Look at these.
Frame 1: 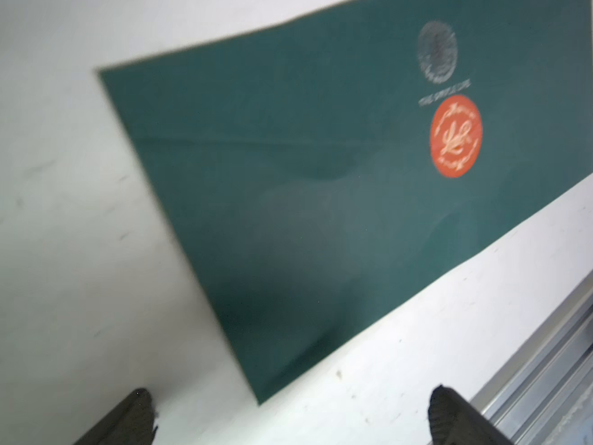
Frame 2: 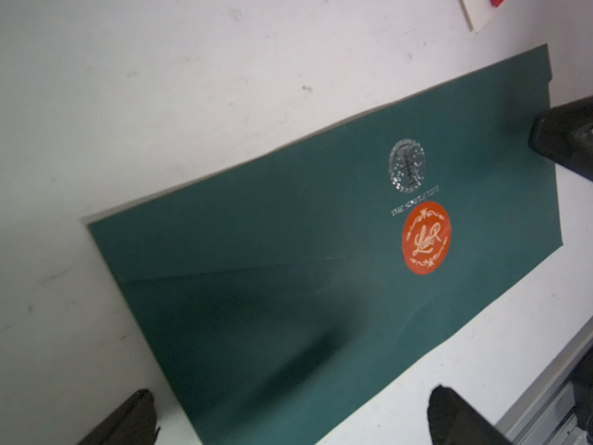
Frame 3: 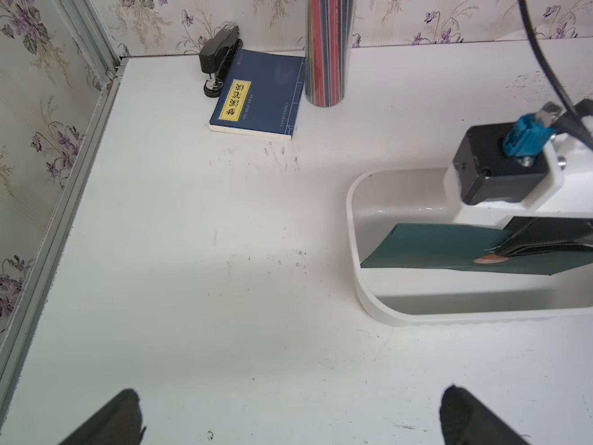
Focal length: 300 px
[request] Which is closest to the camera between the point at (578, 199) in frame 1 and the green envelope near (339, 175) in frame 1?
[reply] The green envelope near (339, 175) in frame 1 is closest.
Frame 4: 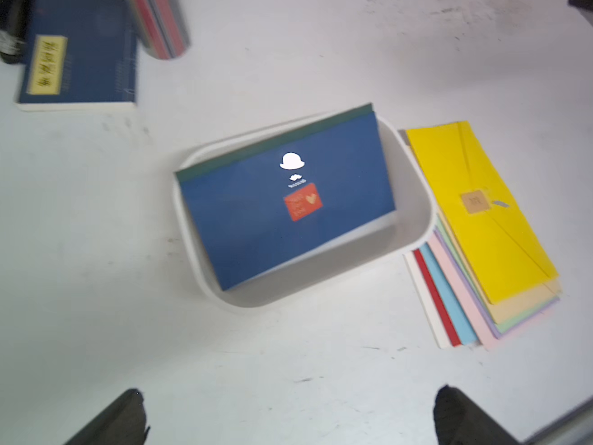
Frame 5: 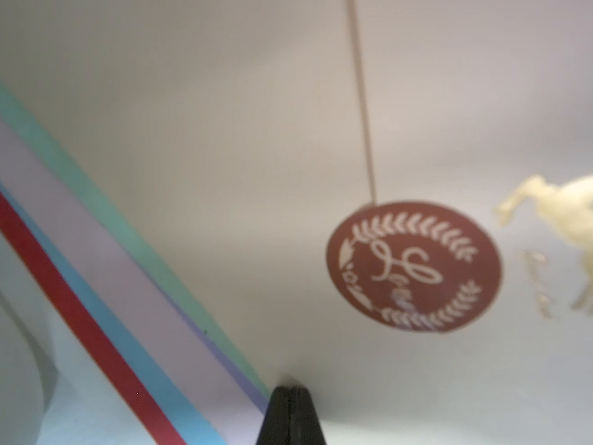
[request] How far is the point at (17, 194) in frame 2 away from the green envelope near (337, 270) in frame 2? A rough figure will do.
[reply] Straight line: 10 cm.
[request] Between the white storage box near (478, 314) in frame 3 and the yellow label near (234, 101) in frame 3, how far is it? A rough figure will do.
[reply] About 43 cm apart.
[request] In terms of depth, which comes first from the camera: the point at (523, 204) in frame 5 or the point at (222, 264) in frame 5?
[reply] Going with the point at (523, 204) in frame 5.
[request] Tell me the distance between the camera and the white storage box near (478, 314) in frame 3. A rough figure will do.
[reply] 30 cm from the camera.
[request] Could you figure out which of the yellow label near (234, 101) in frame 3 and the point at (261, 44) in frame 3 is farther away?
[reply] I'd go with the point at (261, 44) in frame 3.
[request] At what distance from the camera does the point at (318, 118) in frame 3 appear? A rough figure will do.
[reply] Depth: 48 cm.
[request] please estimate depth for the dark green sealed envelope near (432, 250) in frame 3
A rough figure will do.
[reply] The camera is 30 cm from the dark green sealed envelope near (432, 250) in frame 3.
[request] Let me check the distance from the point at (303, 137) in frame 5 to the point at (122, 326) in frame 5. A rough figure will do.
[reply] Just about 7 cm.
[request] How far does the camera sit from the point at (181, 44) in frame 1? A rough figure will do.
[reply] 8 cm from the camera.
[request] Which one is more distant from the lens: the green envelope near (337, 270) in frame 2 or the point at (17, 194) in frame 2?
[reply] The green envelope near (337, 270) in frame 2 lies farther out.
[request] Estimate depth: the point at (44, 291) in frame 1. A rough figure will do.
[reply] 8 cm.
